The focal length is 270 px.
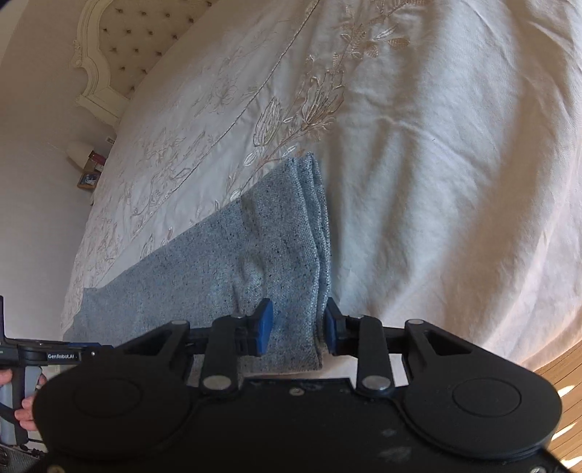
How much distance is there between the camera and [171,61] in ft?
3.632

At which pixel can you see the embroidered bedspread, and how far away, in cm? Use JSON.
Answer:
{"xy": [437, 146], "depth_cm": 13.8}

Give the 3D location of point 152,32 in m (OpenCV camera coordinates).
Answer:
(-1.000, -1.398, 1.236)

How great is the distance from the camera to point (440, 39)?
0.400ft

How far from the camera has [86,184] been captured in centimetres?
168.0

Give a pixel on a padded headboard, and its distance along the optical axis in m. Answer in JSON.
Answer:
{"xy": [120, 44], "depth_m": 1.198}

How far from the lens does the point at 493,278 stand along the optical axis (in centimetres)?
12.8

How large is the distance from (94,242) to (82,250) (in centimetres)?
23.5

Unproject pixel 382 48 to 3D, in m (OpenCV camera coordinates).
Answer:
(0.064, -0.144, 0.163)

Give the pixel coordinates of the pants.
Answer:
(226, 262)

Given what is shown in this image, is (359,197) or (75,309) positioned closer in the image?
(359,197)

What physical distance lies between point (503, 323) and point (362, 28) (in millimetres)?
255

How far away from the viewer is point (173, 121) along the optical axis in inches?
21.65

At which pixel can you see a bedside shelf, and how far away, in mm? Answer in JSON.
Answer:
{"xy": [89, 171], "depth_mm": 1714}

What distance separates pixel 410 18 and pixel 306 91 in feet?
0.438

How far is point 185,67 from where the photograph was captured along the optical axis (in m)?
0.826

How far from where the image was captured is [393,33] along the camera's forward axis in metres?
0.153

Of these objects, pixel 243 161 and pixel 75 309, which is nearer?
pixel 243 161

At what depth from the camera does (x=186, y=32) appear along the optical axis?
1228 mm

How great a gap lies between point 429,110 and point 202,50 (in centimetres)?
102.4

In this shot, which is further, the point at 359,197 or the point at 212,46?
the point at 212,46
